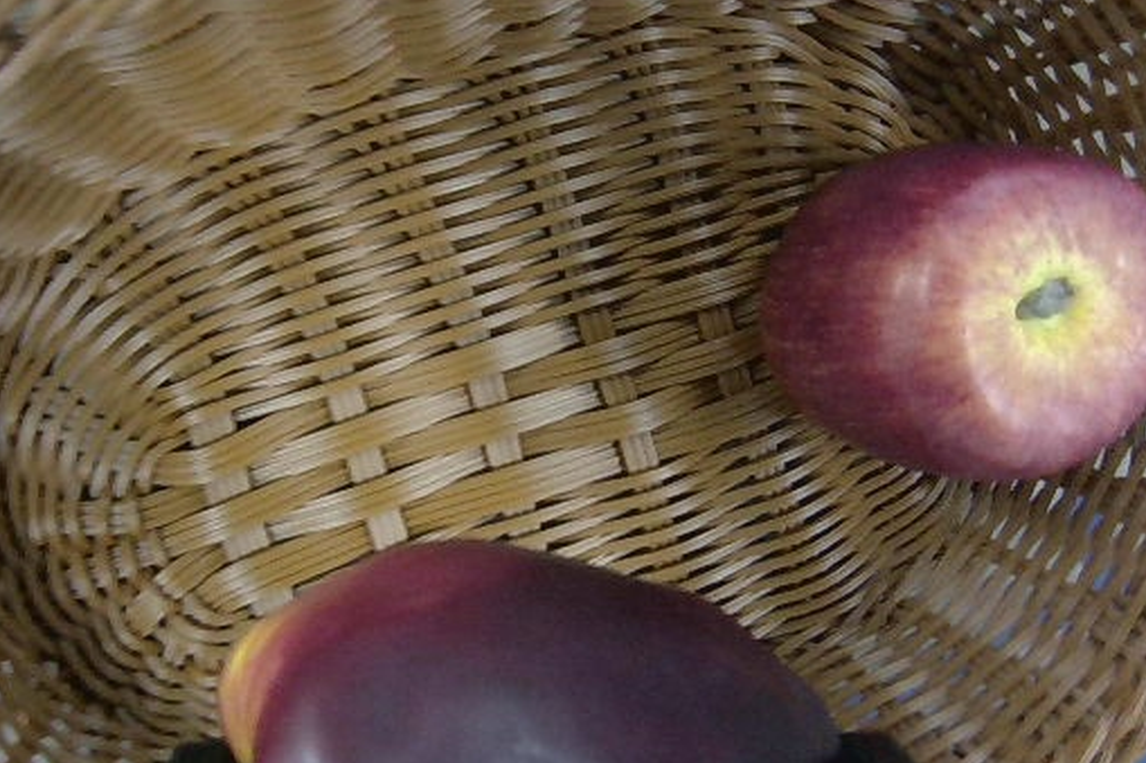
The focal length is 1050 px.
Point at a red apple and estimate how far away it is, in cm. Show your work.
Position in the image: (964, 298)
Edge pixels: (963, 145), (963, 478)
Size in pixels = 478 − 145 = 333 px
Physical size ≈ 7.4 cm
Distance from the camera = focal length × physical size ÷ size in pixels = 1050 × 7.4 ÷ 333 = 23.3 cm
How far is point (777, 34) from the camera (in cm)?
26.7
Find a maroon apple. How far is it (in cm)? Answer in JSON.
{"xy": [482, 732], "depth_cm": 13.9}
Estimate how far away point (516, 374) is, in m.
0.268
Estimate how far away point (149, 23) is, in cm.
19.4
